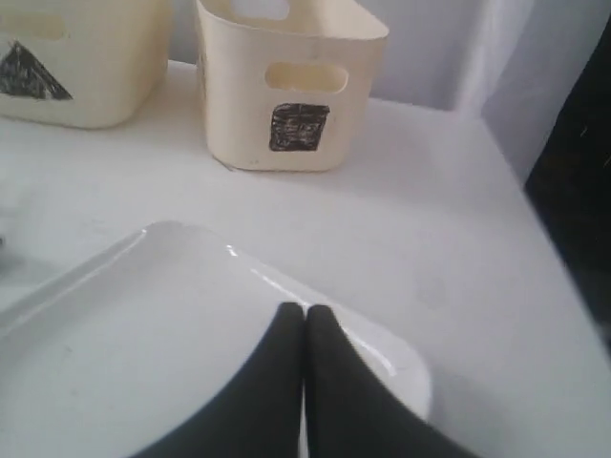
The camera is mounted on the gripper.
The gripper's remaining advance to be level with the triangle bin at 66,66 is 37.9 cm.
The side offset from the fingertips to the square bin at 287,86 works out to 1.4 cm to the left.
In the wrist camera image, the vertical offset of the plate at 144,353 from the gripper's pointing line is 12.0 cm down.
The sideways correction needed to align the end effector with the triangle bin at 66,66 is 22.7 cm to the left.
